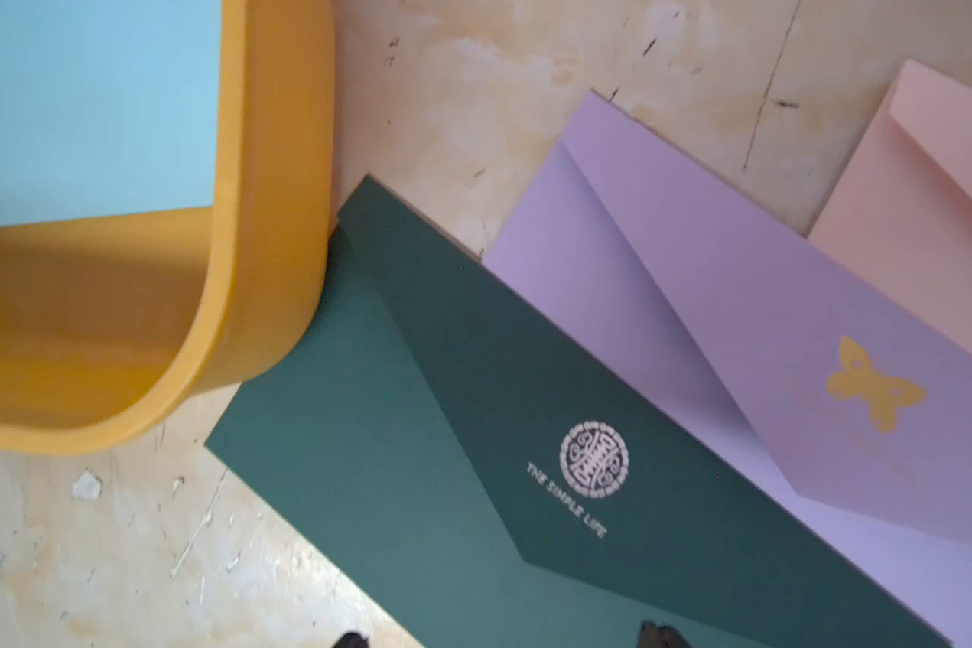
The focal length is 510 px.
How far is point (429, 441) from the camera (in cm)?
17.5
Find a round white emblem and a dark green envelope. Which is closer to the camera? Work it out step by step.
Round white emblem: pixel (593, 450), depth: about 15.6 cm
Dark green envelope: pixel (398, 437), depth: about 17.7 cm
Comparison: 15.6 < 17.7
Closer: round white emblem
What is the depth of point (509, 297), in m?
0.17
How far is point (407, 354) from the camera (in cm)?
17.5
